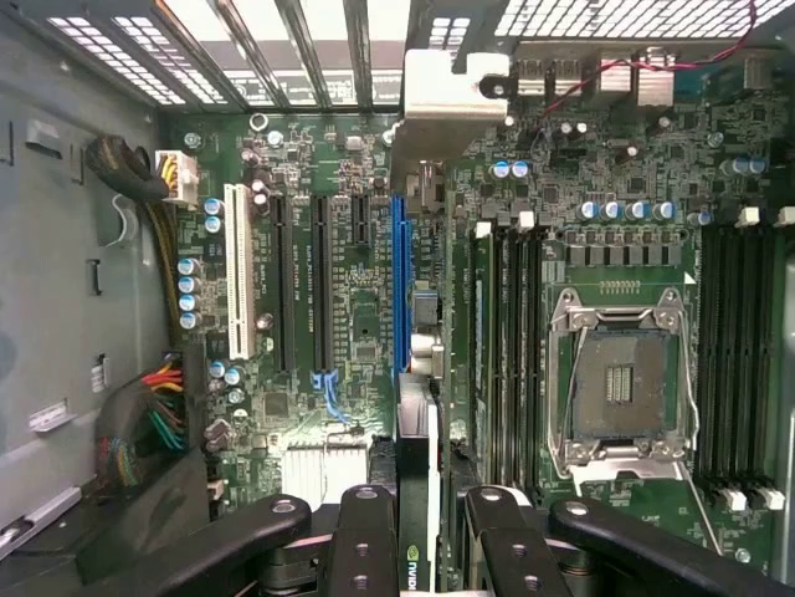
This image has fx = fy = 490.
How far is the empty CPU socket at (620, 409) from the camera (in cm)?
25.7
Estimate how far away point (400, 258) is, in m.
0.249
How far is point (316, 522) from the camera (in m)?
0.101
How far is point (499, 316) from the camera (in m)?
0.253
